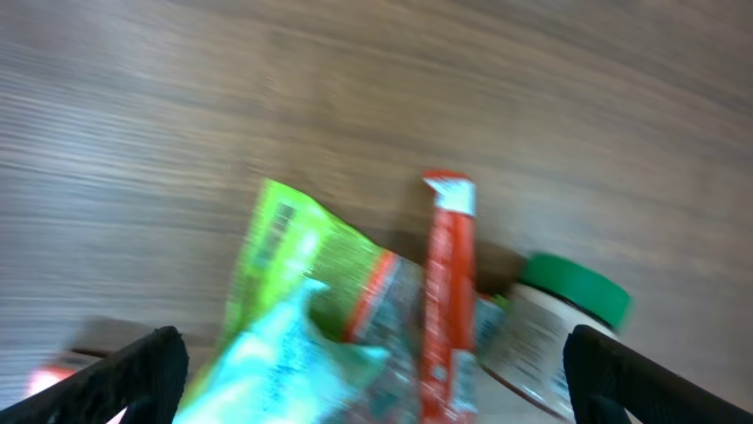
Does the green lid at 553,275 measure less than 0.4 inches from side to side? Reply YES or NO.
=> NO
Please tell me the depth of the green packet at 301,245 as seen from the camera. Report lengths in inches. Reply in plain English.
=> It's about 8.5 inches away.
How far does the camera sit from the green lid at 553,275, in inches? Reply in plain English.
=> Roughly 9.2 inches.
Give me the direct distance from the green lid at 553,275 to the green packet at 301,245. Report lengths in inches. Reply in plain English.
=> Close to 6.0 inches.
